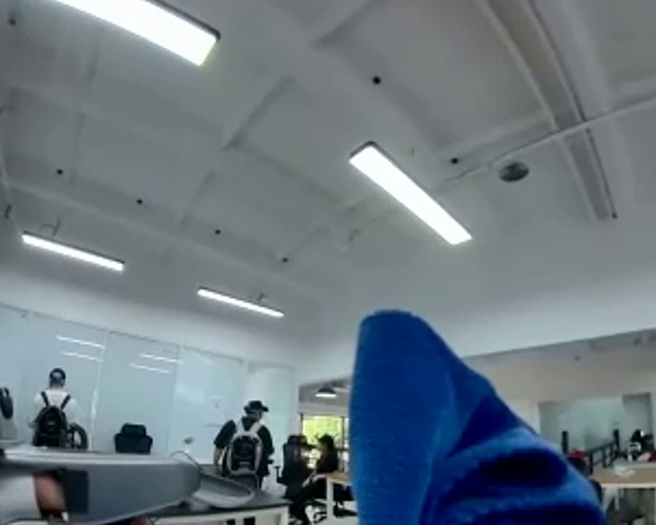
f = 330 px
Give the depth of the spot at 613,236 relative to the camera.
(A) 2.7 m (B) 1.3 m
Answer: A
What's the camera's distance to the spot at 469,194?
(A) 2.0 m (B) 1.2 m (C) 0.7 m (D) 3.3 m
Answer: D
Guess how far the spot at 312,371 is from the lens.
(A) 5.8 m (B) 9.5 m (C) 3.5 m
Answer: A
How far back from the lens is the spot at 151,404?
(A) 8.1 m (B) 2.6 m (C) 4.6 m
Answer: C
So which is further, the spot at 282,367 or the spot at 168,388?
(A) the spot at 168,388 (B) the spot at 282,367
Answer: B
